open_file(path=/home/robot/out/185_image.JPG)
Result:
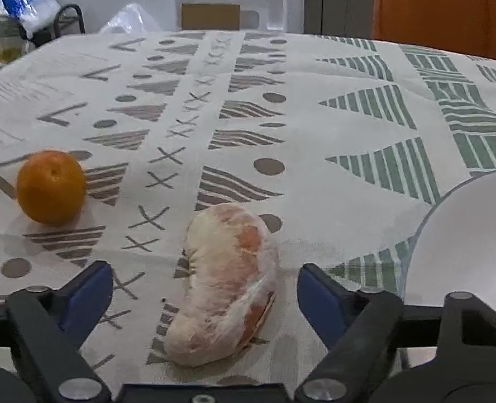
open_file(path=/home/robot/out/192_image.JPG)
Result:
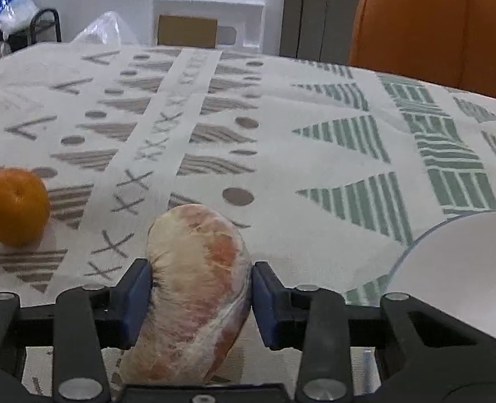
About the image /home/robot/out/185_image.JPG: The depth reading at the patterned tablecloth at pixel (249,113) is 0.305 m.
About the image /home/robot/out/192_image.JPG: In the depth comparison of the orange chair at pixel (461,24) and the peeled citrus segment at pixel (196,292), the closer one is the peeled citrus segment.
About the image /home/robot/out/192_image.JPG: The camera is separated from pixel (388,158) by 0.298 m.
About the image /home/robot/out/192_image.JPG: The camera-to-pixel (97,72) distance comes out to 0.395 m.
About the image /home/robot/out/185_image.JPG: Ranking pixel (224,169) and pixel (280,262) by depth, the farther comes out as pixel (224,169).
